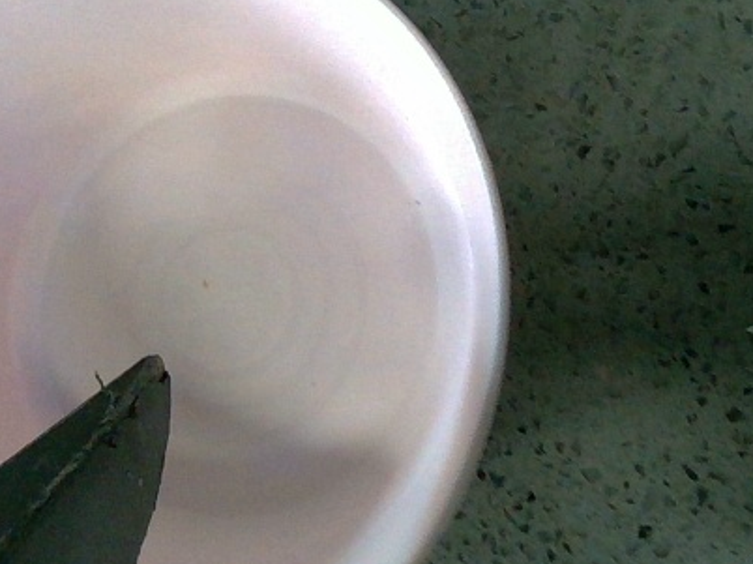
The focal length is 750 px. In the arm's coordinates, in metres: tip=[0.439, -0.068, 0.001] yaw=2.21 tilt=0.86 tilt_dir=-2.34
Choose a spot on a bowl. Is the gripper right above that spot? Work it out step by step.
Bowl: at (163, 137)
Going straight down, the gripper lands at: (475, 378)
Offset right in the picture ≈ -0.068 m
Offset up in the picture ≈ 0.053 m
Picture right, in the arm's axes = (cos(yaw), sin(yaw)) = (cos(2.21), sin(2.21)) = (-0.597, 0.803)
Picture up, in the arm's axes = (-sin(yaw), cos(yaw)) = (-0.803, -0.597)
Move = offset right * picture right + offset up * picture up = -0.068 * (-0.597, 0.803) + 0.053 * (-0.803, -0.597) = (-0.002, -0.086) m
New position = tip + move = (0.439, -0.068) + (-0.002, -0.086) = (0.437, -0.154) m
Distance to move = sqrt((-0.002)^2 + (-0.086)^2) = 0.086 m
Lined up (within 0.02 m)? 0.086 >= 0.02, so no
